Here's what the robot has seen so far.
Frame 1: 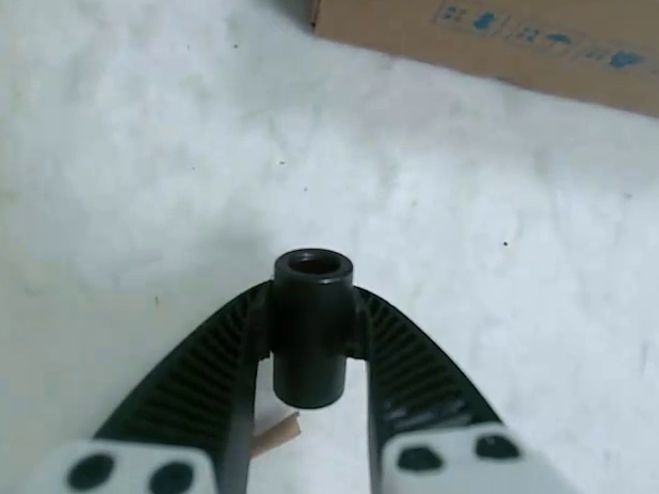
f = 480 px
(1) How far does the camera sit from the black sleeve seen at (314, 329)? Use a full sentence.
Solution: The scene depth at the black sleeve seen at (314, 329) is 114 mm.
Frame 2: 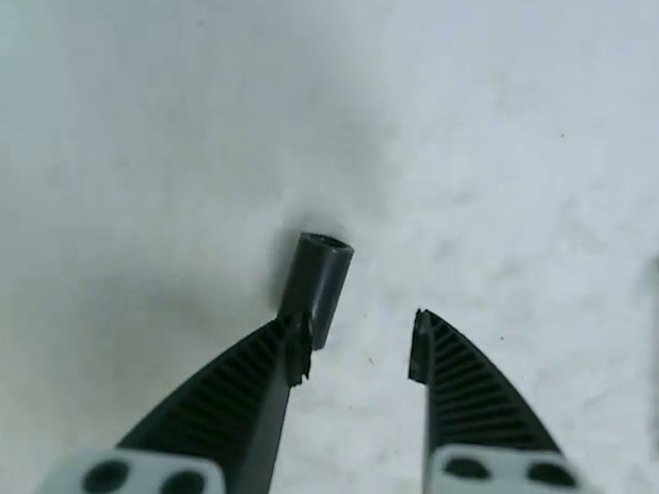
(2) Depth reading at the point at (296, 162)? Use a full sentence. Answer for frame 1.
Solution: Seen from the camera, the point at (296, 162) lies at a depth of 148 mm.
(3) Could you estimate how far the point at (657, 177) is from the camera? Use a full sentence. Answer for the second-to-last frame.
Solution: The distance between the lens and the point at (657, 177) is 164 mm.
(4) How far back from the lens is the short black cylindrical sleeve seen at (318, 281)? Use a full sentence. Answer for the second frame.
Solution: The short black cylindrical sleeve seen at (318, 281) has a depth from the camera of 142 mm.
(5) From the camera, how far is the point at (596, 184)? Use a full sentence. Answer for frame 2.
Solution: The image puts the point at (596, 184) at a depth of 143 mm.
